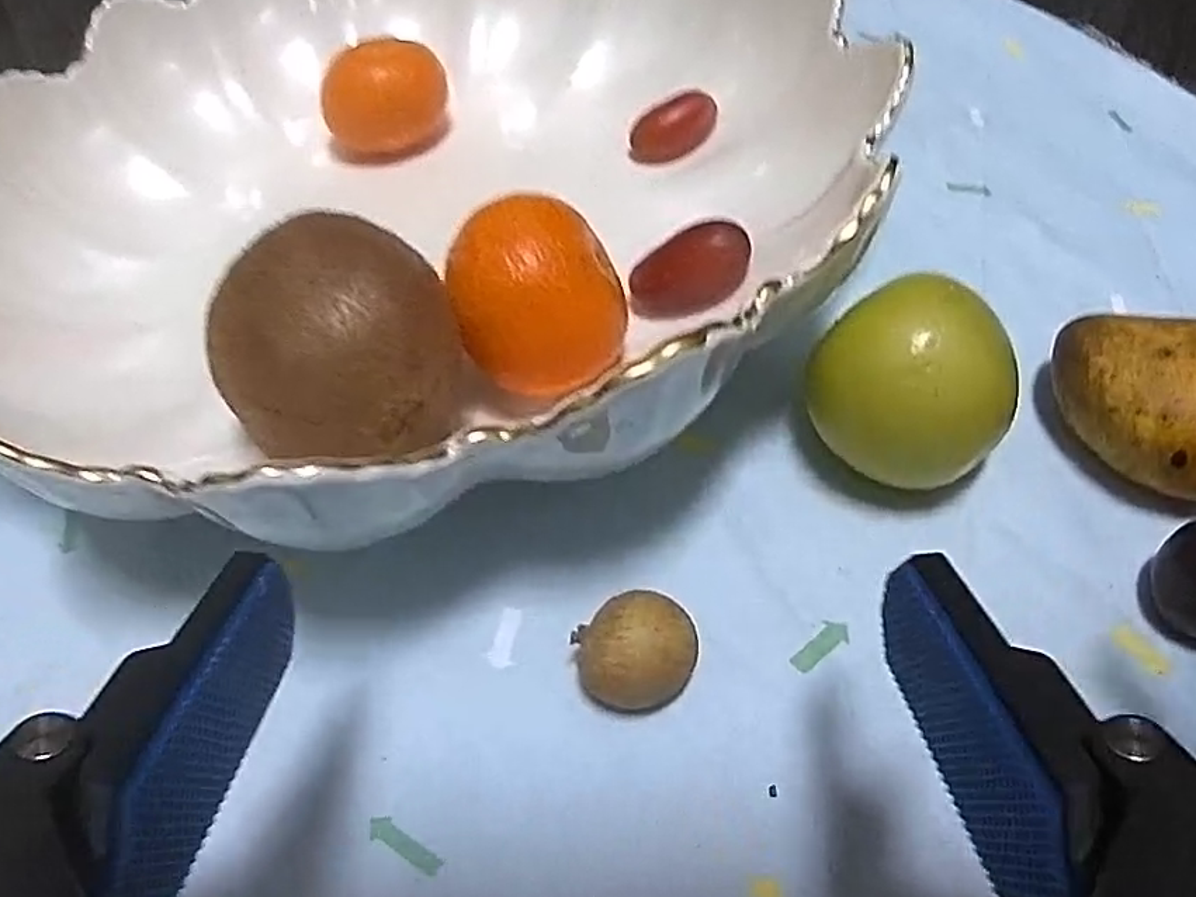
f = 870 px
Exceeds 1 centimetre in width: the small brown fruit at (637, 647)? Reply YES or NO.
YES.
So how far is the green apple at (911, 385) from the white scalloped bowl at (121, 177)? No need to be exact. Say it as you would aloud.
Twenty-five centimetres.
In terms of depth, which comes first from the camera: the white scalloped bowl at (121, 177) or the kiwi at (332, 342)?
The kiwi.
